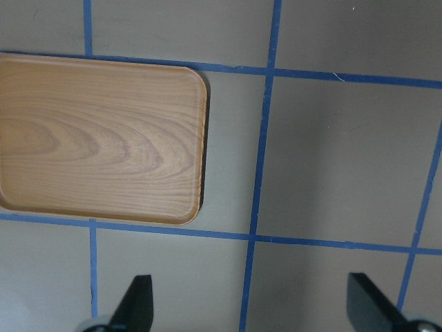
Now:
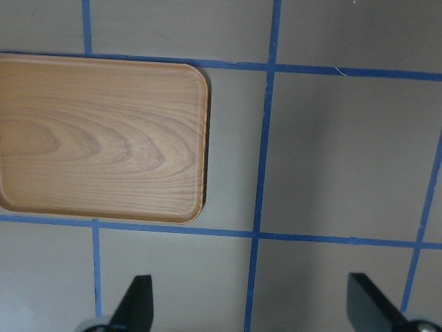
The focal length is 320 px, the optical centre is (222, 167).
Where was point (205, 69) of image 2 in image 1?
[204, 72]
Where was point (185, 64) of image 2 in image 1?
[184, 67]
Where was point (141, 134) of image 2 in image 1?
[139, 136]
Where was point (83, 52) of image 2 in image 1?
[83, 53]
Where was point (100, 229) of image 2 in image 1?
[97, 230]
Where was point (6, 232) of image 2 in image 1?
[4, 230]
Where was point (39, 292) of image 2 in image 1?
[35, 291]
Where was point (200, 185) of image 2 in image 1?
[198, 187]
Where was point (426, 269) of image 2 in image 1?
[421, 274]
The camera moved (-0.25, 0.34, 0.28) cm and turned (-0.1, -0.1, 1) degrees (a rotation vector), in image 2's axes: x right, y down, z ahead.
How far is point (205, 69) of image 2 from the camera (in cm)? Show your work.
In image 1: (204, 72)
Lens distortion: small
Without the rotation = (204, 72) rotated by (0.1, 0.1, -1) degrees = (203, 72)
Parallax in y = 72 - 69 = 3 px, too small to triangulate
Estimated depth: about 42.6 cm
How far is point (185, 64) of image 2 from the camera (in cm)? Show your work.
In image 1: (184, 67)
Lens distortion: small
Without the rotation = (184, 67) rotated by (0.1, 0.1, -1) degrees = (183, 67)
Parallax in y = 67 - 64 = 3 px, too small to triangulate
Estimated depth: about 42.1 cm
